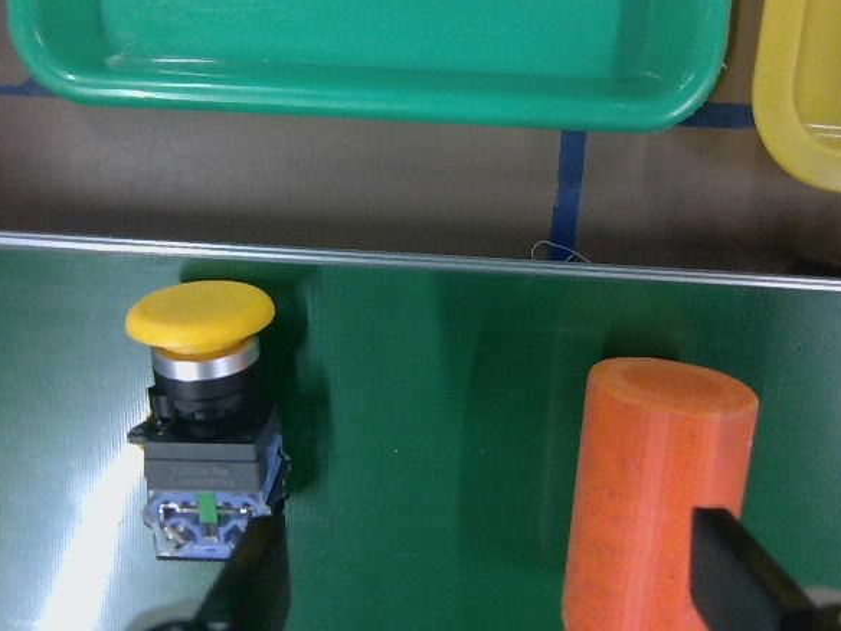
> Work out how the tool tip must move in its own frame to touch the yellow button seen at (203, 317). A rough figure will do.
It's 7 centimetres left, 5 centimetres up and 3 centimetres forward in the gripper's frame.
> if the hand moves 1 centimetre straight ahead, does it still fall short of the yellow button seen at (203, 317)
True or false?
true
